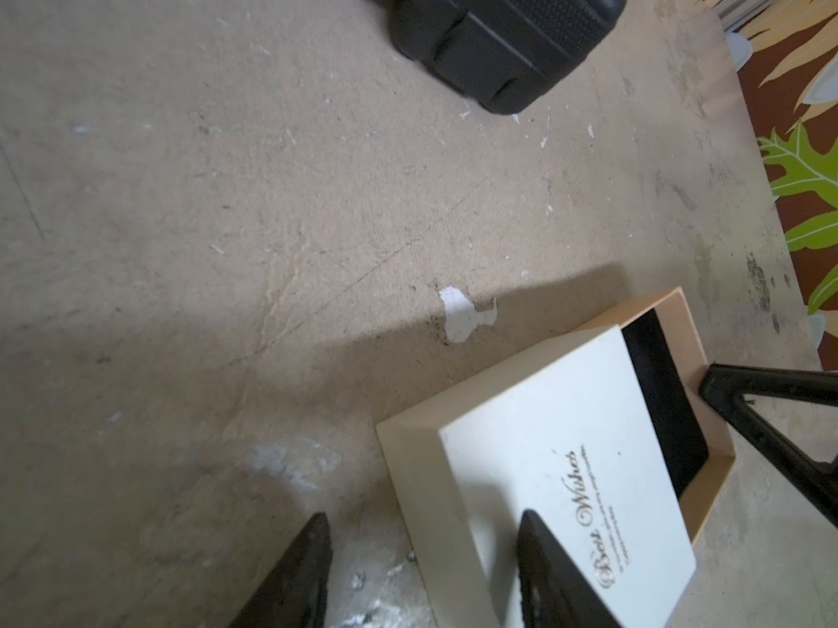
fingertip offset to the white paint fleck at 466,318 = right by 0.6 inches, up by 0.9 inches and forward by 2.8 inches
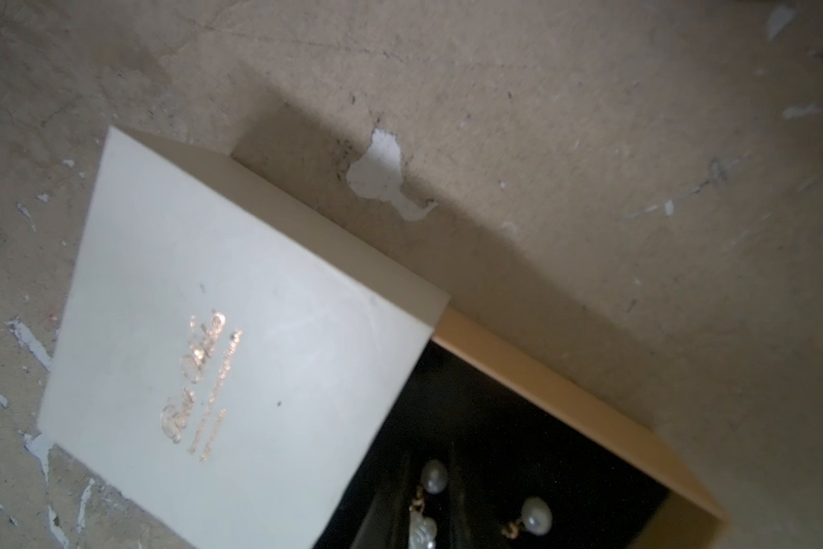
fingertip offset to the white paint fleck at 374,173 = left by 0.7 inches, up by 2.8 inches and forward by 1.8 inches
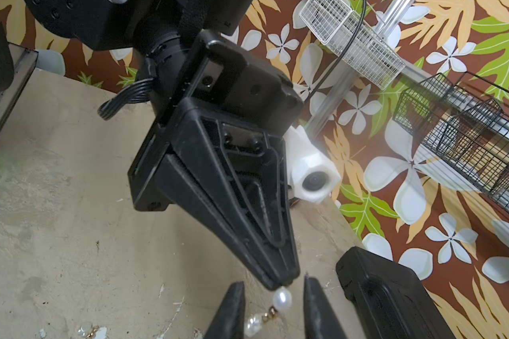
fingertip offset to the white paint fleck at 101,335 = left by 6.3 inches, down by 6.8 inches and forward by 3.3 inches
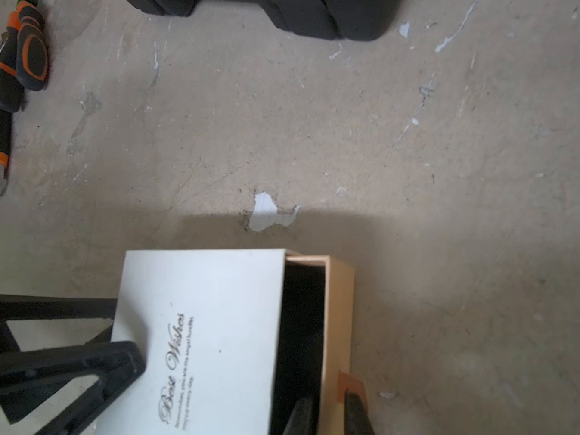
fingertip offset to the white paint fleck at 266,215 = left by 1.3 inches, up by 1.3 inches and forward by 3.4 inches
